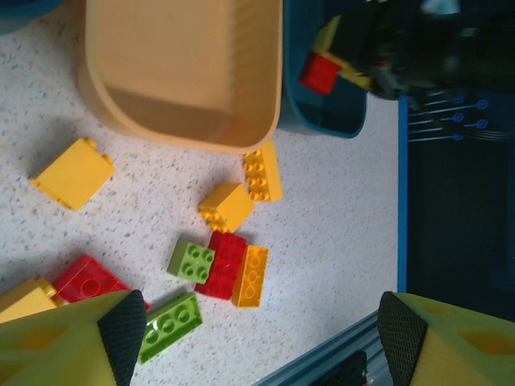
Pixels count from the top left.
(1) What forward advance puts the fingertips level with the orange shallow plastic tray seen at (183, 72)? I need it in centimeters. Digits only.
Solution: 24.0
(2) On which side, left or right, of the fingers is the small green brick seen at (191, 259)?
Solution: left
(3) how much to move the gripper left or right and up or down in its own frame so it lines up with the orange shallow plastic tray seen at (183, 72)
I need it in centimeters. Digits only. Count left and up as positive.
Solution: (7.5, 4.0)
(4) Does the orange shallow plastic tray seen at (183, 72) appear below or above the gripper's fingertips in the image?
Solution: above
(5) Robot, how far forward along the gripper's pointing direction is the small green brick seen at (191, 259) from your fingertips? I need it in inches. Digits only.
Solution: 6.1
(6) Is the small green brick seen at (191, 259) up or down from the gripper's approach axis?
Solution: down
